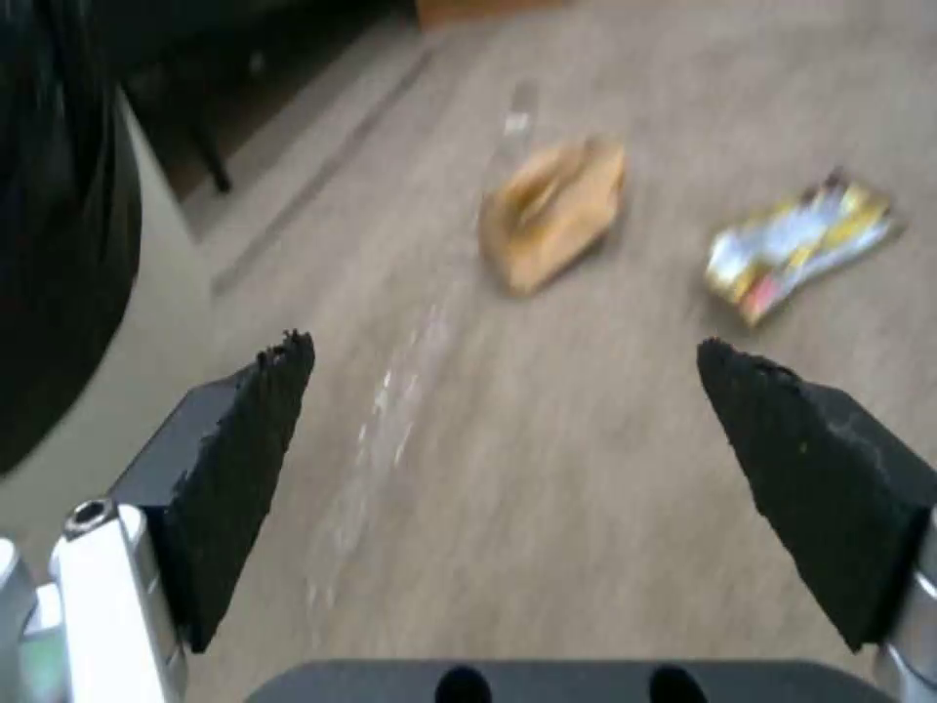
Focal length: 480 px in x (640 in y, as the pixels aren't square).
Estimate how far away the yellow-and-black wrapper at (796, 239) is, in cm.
40.9
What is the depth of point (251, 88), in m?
1.272
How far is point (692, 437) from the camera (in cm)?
35.1
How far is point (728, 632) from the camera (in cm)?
27.2
